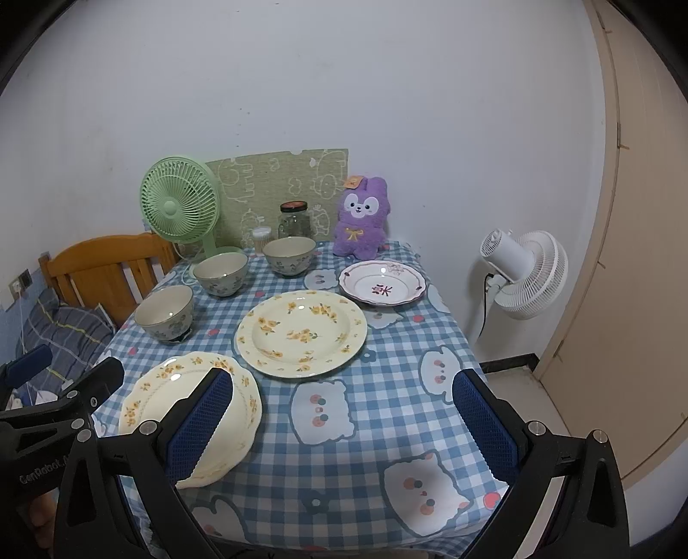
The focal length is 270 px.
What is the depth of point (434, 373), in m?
0.36
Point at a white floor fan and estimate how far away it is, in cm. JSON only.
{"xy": [522, 275], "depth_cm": 62.9}
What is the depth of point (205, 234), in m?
0.55
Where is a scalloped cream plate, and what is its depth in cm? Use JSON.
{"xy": [155, 400], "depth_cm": 29.0}
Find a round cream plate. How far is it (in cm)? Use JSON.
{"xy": [301, 332], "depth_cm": 43.6}
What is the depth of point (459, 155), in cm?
64.1
